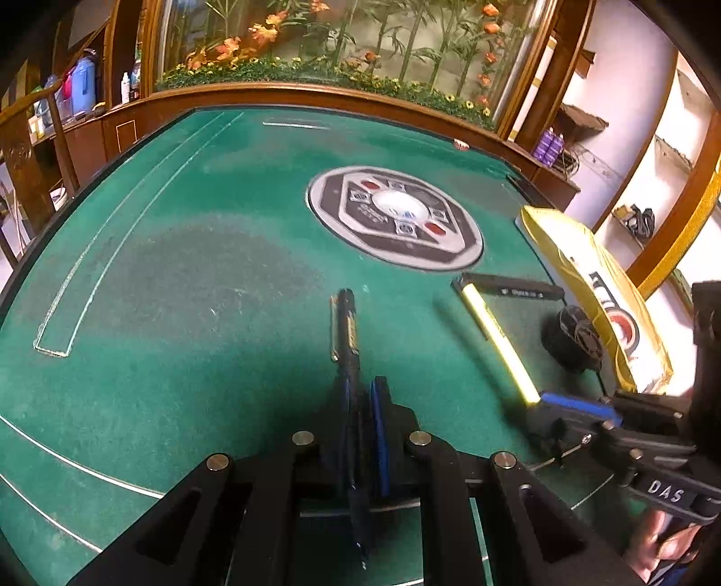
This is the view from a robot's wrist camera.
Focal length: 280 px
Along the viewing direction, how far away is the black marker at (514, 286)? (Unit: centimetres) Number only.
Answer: 22
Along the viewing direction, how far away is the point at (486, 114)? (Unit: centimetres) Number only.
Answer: 103
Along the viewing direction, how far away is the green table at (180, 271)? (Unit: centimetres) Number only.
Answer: 16
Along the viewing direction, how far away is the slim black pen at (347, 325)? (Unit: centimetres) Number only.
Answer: 16
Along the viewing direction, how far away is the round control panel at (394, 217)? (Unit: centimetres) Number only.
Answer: 26
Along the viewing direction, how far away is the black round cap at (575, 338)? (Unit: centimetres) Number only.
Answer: 18
